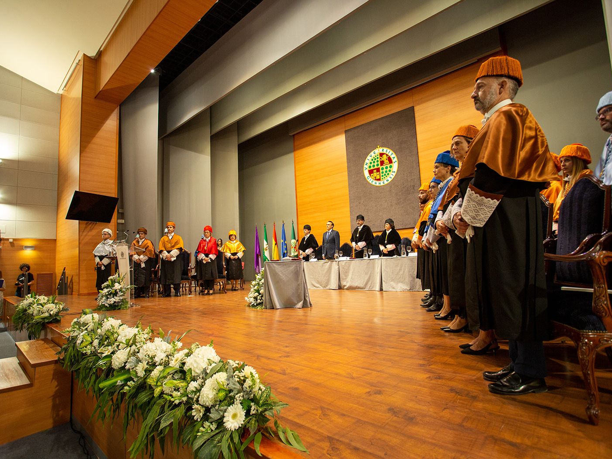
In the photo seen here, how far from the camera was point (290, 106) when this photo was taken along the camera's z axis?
9.68 meters

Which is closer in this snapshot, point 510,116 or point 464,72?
point 510,116

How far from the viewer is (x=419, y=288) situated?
5.66 metres

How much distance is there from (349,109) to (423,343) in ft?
26.2

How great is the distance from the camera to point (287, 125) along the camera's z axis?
11.0m

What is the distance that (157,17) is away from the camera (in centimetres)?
543

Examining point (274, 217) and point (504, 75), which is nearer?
point (504, 75)

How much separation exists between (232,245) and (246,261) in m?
4.20

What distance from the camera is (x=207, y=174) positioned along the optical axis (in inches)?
405

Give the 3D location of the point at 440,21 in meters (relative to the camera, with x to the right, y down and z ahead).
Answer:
(2.53, -3.91, 6.40)

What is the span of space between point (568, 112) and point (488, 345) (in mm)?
5889

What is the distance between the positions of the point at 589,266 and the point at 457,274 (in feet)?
2.71

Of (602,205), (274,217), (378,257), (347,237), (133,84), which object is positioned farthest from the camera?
(274,217)

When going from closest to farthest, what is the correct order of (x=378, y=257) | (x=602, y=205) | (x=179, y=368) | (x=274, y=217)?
(x=179, y=368), (x=602, y=205), (x=378, y=257), (x=274, y=217)

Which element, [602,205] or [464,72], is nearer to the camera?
[602,205]

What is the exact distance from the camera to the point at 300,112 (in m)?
9.41

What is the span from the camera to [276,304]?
4.56 m

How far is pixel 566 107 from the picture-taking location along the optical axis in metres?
5.92

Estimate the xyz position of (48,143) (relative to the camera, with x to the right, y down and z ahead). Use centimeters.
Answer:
(-702, -235, 915)

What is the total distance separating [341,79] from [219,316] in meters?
6.68

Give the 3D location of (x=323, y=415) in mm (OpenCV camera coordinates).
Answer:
(64, 679, 1238)

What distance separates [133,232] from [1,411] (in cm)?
636

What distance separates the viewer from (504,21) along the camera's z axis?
18.7ft
